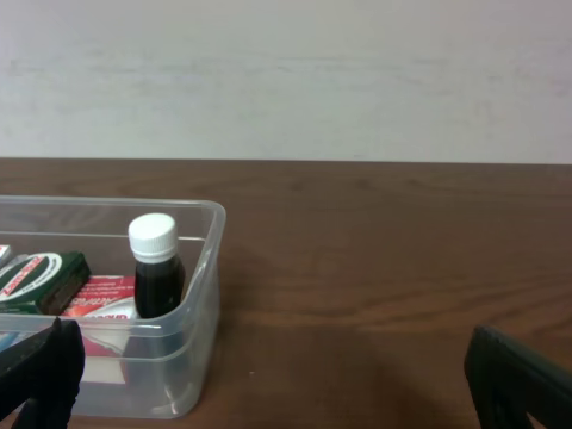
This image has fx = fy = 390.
Forward distance along the gripper's pointing direction, fingertips to the bottle located at [155, 273]?
roughly 5.2 in
Am I to the right of the bottle located at [155, 273], meaning I should slide left?
yes
